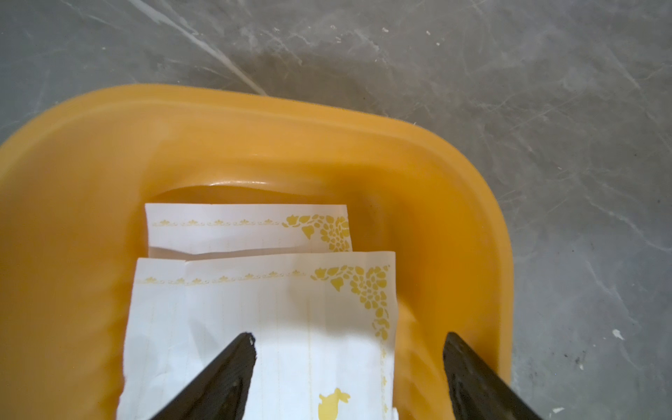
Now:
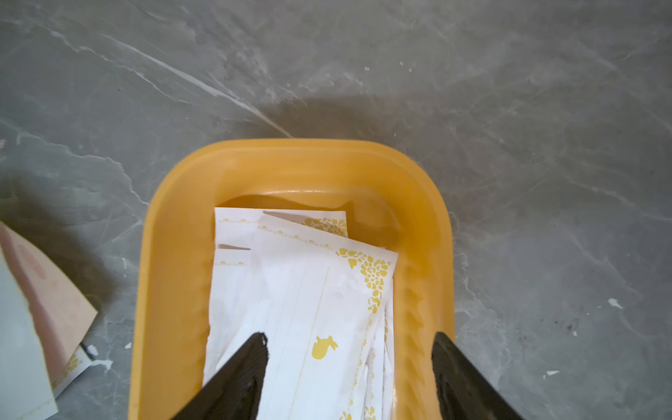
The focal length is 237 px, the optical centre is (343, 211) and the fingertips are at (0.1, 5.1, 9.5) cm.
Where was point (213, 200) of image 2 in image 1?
[140, 186]
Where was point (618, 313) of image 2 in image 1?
[619, 344]
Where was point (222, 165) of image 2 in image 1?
[166, 128]
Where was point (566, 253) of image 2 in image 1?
[580, 281]
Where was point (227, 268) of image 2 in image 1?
[157, 289]
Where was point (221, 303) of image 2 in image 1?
[145, 341]
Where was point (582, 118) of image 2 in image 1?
[607, 135]
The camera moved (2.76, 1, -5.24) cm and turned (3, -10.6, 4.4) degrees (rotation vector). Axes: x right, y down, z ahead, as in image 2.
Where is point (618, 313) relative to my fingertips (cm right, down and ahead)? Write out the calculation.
Same point in image 1: (619, 344)
Lens distortion: small
With the camera's turn undone = (619, 344) rotated by (-3, 10.6, -4.4) degrees = (783, 375)
Parallax in x = 783 - 618 = 165 px
Pixels from centre = 783 - 343 = 440 px
Depth = (focal length * move right - pixels from centre * move ahead) / parallax = (237 * 2.76 - 440 * (-5.24)) / 165 = (654.12 - (-2305.6)) / 165 = 2959.72 / 165 = 17.9 cm
Right of the camera: about 20.9 cm
Down from the camera: about 7.2 cm
Offset = (right, down, depth) - fingertips = (20.9, 7.2, 17.9) - (0.1, 5.1, 9.5) = (20.8, 2.1, 8.4) cm
Between the fingers? no
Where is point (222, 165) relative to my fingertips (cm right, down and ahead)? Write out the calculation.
Same point in image 1: (166, 128)
Lens distortion: small
With the camera's turn undone = (166, 128) rotated by (-3, 10.6, -4.4) degrees = (224, 160)
Parallax in y = 160 - 165 = -5 px, too small to triangulate
Depth by eye: about 14.6 cm
Right of the camera: about -7.5 cm
Down from the camera: about -2.6 cm
Offset = (right, down, depth) - fingertips = (-7.5, -2.6, 14.6) - (0.1, 5.1, 9.5) = (-7.6, -7.7, 5.1) cm
Between the fingers? no
